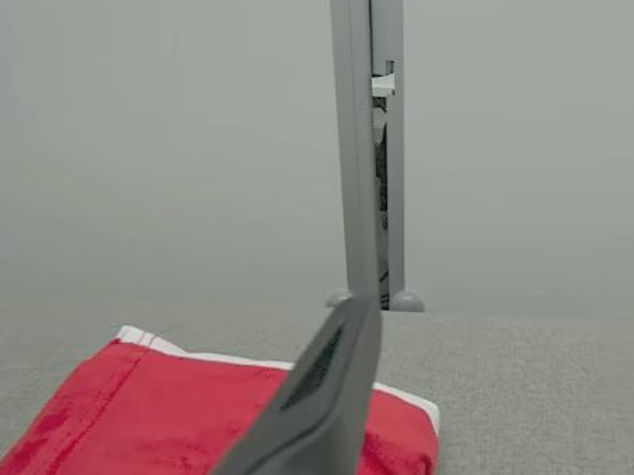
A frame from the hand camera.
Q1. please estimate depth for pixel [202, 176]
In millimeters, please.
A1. 783 mm.

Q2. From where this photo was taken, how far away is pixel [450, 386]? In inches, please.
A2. 15.8 in.

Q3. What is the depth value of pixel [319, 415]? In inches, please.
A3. 3.4 in.

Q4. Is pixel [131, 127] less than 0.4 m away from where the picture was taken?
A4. No.

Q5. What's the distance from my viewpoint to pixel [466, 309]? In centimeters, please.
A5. 78.0 cm.

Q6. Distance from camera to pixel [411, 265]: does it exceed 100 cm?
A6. No.

